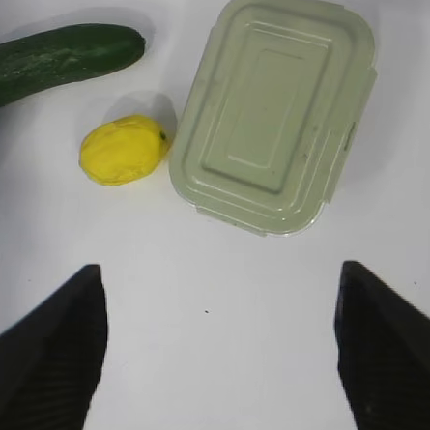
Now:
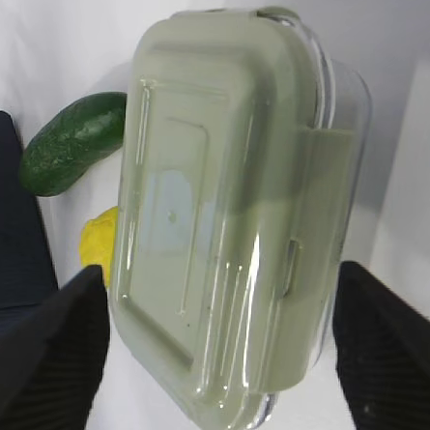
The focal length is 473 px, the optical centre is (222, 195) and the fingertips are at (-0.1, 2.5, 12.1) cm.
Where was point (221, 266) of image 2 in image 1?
[321, 130]
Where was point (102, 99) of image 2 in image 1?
[113, 29]
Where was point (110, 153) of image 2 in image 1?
[97, 76]
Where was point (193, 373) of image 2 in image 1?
[283, 195]
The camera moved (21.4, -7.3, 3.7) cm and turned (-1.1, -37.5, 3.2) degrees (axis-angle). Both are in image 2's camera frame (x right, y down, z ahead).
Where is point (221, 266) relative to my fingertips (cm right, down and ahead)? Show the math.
Match in image 1: (321, 130)
Lens distortion: small
With the camera's turn undone = (321, 130) rotated by (1.1, 37.5, -3.2) degrees = (766, 66)
Parallax in x = 766 - 221 = 545 px
Pixels from centre = 766 - 222 = 544 px
Depth = (focal length * move right - pixels from centre * move ahead) / parallax = (473 * 21.4 - 544 * 3.7) / 545 = (10122.2 - 2012.8) / 545 = 8109.4 / 545 = 14.9 cm
Right of the camera = (x - centre x) * depth / focal length = (221 - 222) * 14.9 / 473 = 0.0 cm
Down from the camera = (y - centre y) * depth / focal length = (266 - 195) * 14.9 / 473 = 2.2 cm
Offset = (right, down, depth) - fingertips = (0.0, 2.2, 14.9) - (-0.1, 2.5, 12.1) = (0.1, -0.3, 2.8) cm
Would closing now pinch that exact spot? no
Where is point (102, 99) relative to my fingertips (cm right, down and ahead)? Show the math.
Match in image 1: (113, 29)
Lens distortion: small
With the camera's turn undone = (113, 29) rotated by (1.1, 37.5, -3.2) degrees = (427, 5)
Parallax in x = 427 - 102 = 325 px
Pixels from centre = 427 - 222 = 205 px
Depth = (focal length * move right - pixels from centre * move ahead) / parallax = (473 * 21.4 - 205 * 3.7) / 325 = (10122.2 - 758.5) / 325 = 9363.7 / 325 = 28.8 cm
Right of the camera = (x - centre x) * depth / focal length = (102 - 222) * 28.8 / 473 = -7.3 cm
Down from the camera = (y - centre y) * depth / focal length = (99 - 195) * 28.8 / 473 = -5.8 cm
Offset = (right, down, depth) - fingertips = (-7.3, -5.8, 28.8) - (-0.1, 2.5, 12.1) = (-7.2, -8.3, 16.7) cm
Would closing now pinch that exact spot? no
